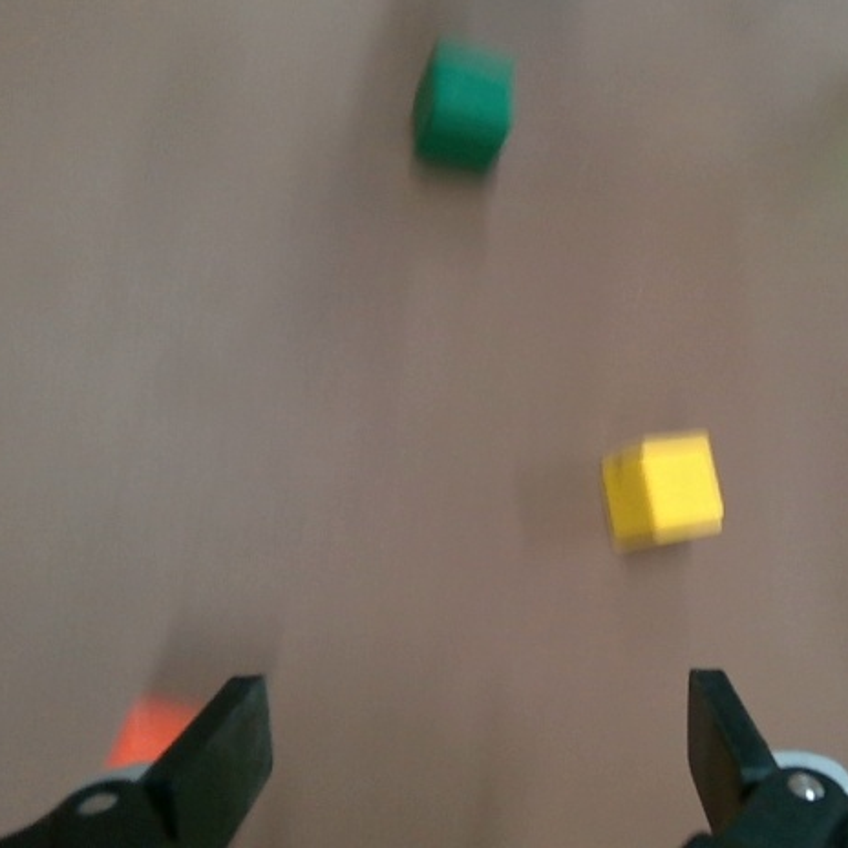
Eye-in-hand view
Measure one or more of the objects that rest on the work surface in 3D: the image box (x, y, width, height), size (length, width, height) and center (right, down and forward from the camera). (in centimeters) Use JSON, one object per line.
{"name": "yellow cube", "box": [603, 431, 121, 119], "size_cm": [6.1, 5.3, 4.5], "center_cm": [14.0, 4.2, 41.5]}
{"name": "green cube", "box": [413, 40, 101, 132], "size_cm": [5.8, 5.4, 4.8], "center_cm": [2.1, -19.4, 44.1]}

